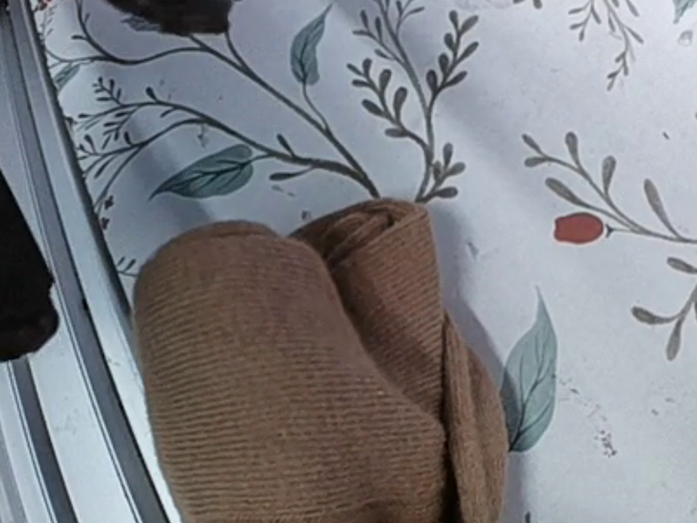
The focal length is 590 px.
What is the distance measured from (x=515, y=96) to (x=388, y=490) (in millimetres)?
94

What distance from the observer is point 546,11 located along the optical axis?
137 mm

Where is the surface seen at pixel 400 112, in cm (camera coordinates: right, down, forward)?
(1.3, -3.7, 14.3)

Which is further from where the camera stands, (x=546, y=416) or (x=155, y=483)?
(x=155, y=483)

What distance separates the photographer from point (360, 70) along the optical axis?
15.2 centimetres

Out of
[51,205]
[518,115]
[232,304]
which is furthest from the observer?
[51,205]

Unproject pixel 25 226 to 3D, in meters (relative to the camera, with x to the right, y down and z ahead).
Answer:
(-0.063, -0.007, 0.104)

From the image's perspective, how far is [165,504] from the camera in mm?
132

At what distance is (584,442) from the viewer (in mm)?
104

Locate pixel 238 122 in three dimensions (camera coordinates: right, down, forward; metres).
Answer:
(-0.030, -0.039, 0.161)

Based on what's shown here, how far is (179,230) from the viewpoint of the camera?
0.156 meters

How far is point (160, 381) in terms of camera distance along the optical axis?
8.4 centimetres

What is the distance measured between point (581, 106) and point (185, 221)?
10.6cm

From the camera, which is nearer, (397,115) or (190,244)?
(190,244)

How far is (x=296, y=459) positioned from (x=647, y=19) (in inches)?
5.03

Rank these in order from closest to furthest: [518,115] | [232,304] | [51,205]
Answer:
1. [232,304]
2. [518,115]
3. [51,205]

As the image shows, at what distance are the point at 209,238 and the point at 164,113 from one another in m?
0.104

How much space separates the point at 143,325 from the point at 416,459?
46mm

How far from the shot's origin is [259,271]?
85mm

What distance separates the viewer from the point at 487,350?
4.62 inches

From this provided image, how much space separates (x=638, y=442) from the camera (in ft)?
0.330

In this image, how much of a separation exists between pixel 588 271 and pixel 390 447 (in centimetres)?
5.8
